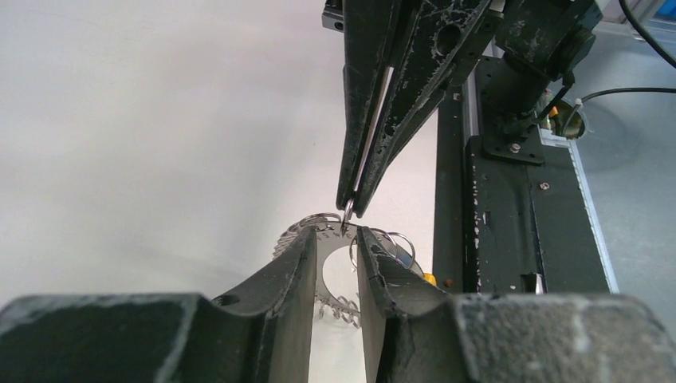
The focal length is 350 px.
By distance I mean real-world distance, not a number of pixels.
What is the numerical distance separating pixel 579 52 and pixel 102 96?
528 mm

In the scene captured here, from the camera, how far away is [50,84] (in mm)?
416

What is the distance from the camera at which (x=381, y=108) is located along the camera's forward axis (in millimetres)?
128

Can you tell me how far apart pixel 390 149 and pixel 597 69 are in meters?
0.551

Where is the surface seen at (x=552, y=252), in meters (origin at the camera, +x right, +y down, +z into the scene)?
(0.200, 0.055, 0.323)

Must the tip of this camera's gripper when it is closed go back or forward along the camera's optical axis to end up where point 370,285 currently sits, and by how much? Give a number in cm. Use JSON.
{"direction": "back", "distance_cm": 6.1}

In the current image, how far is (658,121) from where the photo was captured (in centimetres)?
45.0

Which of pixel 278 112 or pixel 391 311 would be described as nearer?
pixel 391 311

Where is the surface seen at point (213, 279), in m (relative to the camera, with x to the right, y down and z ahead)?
(-0.108, 0.072, 0.290)

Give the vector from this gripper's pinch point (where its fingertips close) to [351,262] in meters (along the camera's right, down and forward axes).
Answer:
(0.012, 0.041, 0.148)

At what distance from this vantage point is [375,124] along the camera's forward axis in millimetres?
132

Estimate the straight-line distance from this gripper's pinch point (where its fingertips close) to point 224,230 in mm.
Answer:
199

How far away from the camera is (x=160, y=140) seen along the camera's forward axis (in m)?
0.375

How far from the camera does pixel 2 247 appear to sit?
0.294m

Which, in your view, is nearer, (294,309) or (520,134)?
(294,309)

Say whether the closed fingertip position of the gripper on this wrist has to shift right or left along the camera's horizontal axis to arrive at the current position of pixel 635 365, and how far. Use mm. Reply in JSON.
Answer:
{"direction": "right", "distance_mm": 28}

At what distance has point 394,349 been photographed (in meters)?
0.052

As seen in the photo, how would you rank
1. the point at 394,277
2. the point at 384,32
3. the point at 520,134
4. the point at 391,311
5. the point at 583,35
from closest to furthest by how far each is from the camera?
the point at 391,311 < the point at 394,277 < the point at 384,32 < the point at 583,35 < the point at 520,134

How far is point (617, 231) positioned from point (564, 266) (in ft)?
0.269

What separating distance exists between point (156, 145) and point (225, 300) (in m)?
0.353

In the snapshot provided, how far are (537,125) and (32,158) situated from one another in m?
0.565

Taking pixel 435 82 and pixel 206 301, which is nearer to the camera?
pixel 206 301

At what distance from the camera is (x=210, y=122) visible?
39.7cm

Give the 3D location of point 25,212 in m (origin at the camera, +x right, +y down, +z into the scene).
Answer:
(-0.291, 0.017, 0.314)

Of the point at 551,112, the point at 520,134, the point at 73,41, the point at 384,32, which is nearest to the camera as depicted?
the point at 384,32

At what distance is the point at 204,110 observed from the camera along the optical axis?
0.408 metres

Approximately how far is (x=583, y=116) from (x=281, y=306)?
513mm
